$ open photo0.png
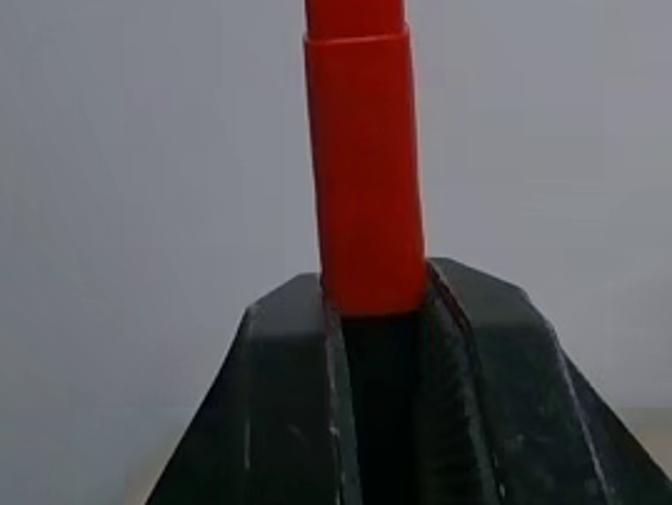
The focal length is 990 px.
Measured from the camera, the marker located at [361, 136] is 8.8 cm away.
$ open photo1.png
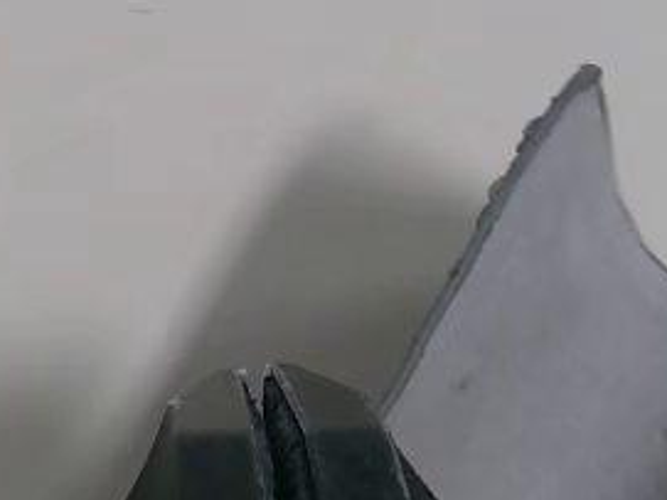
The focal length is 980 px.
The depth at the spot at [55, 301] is 13.4 cm.
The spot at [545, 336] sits 13.0 cm from the camera.
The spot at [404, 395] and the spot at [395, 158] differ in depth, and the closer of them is the spot at [404, 395].
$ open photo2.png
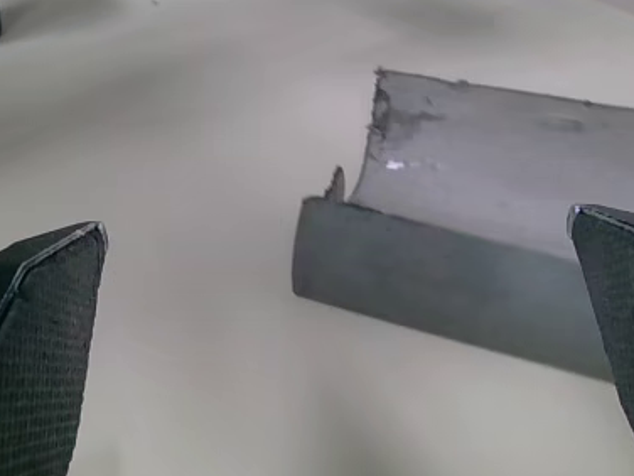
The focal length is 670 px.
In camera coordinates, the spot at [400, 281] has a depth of 22.3 cm.
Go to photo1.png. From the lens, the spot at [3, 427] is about 12.5 cm away.
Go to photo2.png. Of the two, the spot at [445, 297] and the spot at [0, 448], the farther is the spot at [445, 297].
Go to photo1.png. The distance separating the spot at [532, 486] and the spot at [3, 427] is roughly 6.9 cm.
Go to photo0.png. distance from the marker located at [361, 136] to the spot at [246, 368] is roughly 2.5 cm
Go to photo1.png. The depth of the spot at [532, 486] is 12.6 cm.
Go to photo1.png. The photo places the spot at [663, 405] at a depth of 13.5 cm.
